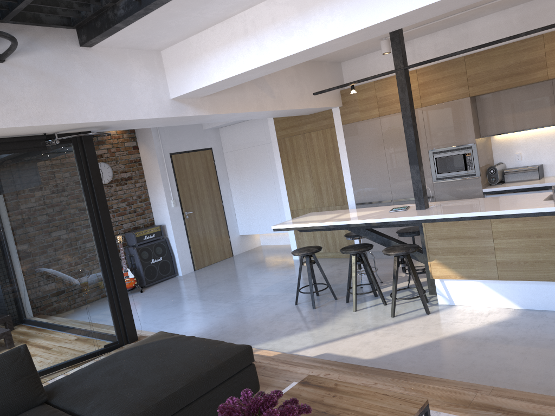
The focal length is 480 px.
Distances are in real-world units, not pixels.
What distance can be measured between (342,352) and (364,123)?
3.65 metres

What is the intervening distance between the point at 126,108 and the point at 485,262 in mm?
3436

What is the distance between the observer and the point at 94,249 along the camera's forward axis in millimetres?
4495

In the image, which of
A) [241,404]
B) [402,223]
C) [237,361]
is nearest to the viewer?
[241,404]

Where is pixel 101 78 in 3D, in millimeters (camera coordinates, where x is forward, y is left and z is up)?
(4027, 1474, 1145)

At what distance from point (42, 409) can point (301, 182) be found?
214 inches

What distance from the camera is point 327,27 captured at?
3.36 m

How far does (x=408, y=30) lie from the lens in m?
5.55

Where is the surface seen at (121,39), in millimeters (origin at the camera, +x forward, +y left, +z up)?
(3934, 1276, 1438)

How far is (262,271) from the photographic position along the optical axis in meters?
7.55

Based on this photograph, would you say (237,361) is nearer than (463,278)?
Yes

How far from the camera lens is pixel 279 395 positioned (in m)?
1.92

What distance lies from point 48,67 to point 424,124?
14.4 ft

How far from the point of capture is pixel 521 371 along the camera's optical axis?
3.20 meters

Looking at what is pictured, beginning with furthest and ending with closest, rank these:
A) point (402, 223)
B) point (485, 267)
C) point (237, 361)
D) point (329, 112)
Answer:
point (329, 112), point (402, 223), point (485, 267), point (237, 361)

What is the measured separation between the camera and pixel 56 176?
170 inches

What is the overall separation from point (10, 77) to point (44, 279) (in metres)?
1.76

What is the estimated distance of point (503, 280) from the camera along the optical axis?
419 centimetres

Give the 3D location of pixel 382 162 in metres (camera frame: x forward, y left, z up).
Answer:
(6.62, -1.45, 0.73)

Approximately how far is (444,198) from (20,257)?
4843 mm

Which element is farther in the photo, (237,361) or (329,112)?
(329,112)

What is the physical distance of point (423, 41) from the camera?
20.0ft

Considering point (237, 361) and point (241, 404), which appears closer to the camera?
point (241, 404)
